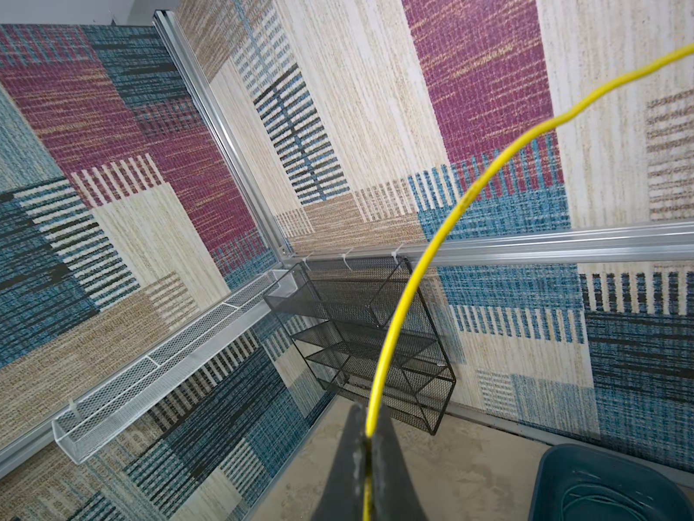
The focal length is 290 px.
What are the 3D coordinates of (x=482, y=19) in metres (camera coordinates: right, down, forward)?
(0.150, -0.248, 0.309)

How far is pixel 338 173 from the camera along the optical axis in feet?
1.82

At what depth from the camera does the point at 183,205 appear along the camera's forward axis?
26.10 inches

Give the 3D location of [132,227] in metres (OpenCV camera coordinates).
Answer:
(-0.413, -0.060, 0.599)

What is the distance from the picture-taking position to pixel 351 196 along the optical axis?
0.57 metres

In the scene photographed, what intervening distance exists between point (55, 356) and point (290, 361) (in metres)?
0.46

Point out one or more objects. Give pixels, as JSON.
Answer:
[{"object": "thin yellow cable", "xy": [408, 292]}]

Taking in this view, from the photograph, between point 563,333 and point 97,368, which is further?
point 97,368

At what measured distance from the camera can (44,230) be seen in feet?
1.70

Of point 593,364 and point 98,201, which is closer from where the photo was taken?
point 593,364

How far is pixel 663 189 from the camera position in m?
0.29

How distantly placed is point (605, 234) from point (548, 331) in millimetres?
207

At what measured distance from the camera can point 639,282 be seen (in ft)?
1.14

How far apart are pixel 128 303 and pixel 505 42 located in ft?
2.36

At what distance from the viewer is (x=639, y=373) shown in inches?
15.70

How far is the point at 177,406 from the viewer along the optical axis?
63.9cm

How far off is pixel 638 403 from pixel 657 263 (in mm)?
233

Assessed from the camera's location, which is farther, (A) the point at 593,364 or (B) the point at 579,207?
(A) the point at 593,364
